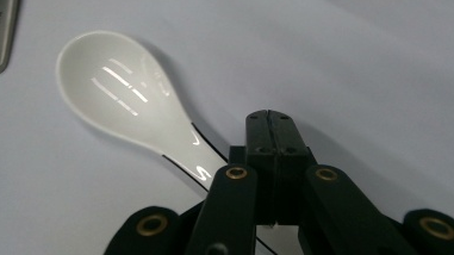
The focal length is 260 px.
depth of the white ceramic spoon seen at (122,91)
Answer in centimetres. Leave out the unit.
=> 10.6
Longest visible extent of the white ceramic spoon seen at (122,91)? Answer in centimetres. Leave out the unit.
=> 7.8
